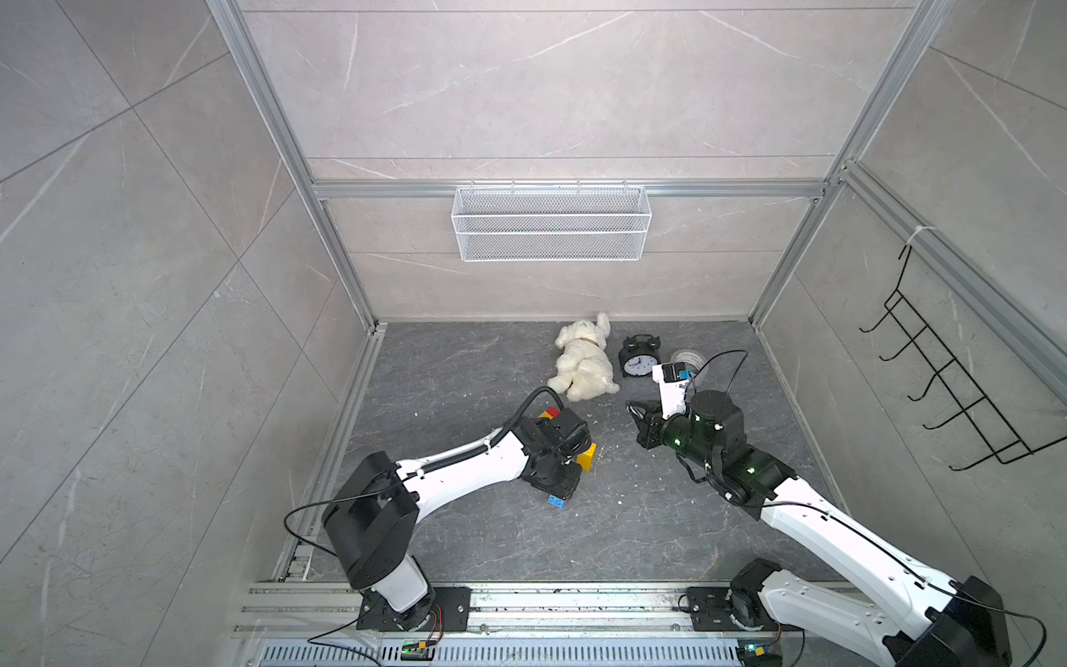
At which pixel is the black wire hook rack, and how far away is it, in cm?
(898, 304), 77.6 cm
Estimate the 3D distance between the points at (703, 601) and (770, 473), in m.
0.361
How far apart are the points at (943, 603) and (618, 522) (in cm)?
52.2
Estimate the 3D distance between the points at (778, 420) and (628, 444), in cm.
39.1
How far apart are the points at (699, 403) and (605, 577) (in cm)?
43.0
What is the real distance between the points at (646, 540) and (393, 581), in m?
0.507
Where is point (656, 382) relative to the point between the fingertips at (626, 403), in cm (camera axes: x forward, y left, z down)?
-7.9, -3.5, -4.5
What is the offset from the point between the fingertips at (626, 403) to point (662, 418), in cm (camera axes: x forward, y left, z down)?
-9.5, -4.1, 1.4
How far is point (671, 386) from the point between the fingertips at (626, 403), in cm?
12.0
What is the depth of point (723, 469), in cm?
57.3
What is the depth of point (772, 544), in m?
0.829
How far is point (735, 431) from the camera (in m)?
0.564
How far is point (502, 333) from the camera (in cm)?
120.5
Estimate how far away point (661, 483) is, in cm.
91.2
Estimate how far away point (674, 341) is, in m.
1.183
